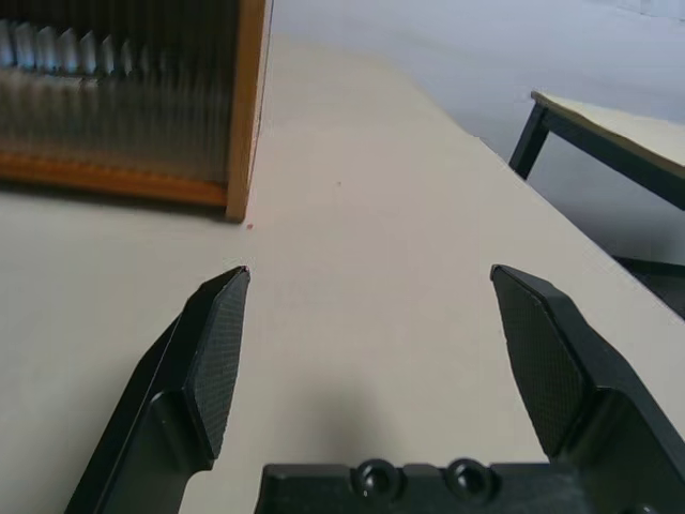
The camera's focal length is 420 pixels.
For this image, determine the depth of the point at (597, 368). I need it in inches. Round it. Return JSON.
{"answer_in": 3}

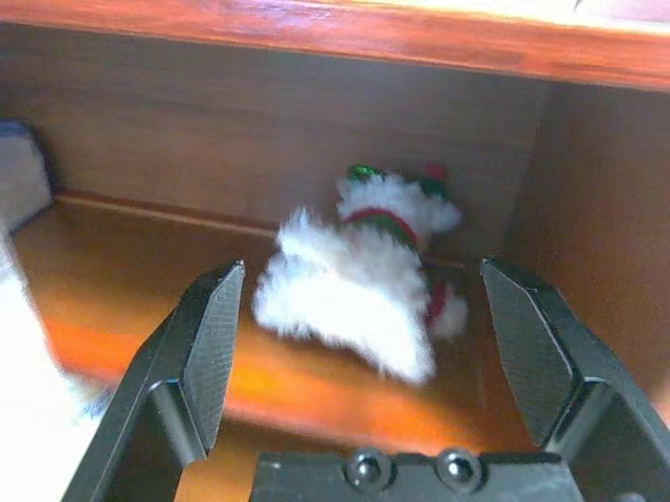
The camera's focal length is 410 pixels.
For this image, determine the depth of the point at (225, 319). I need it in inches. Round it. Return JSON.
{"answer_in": 4}

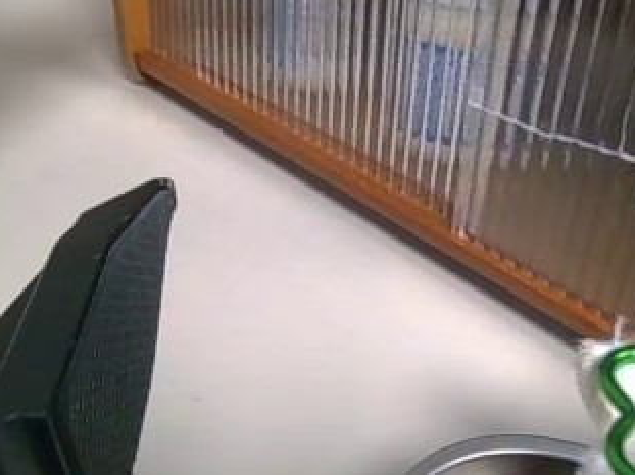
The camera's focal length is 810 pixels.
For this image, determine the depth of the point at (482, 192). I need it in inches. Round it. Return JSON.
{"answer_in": 12}

